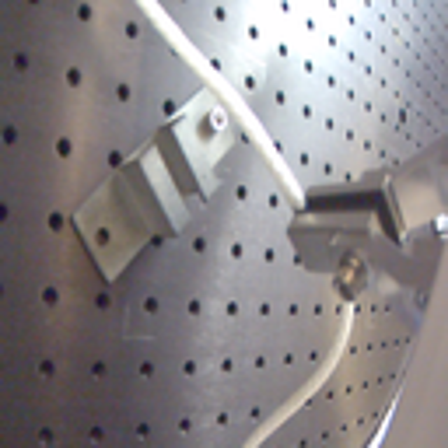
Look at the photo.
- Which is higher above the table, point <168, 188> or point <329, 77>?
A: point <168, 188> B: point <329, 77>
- A: point <168, 188>
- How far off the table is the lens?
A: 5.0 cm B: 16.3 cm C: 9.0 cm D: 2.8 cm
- B: 16.3 cm
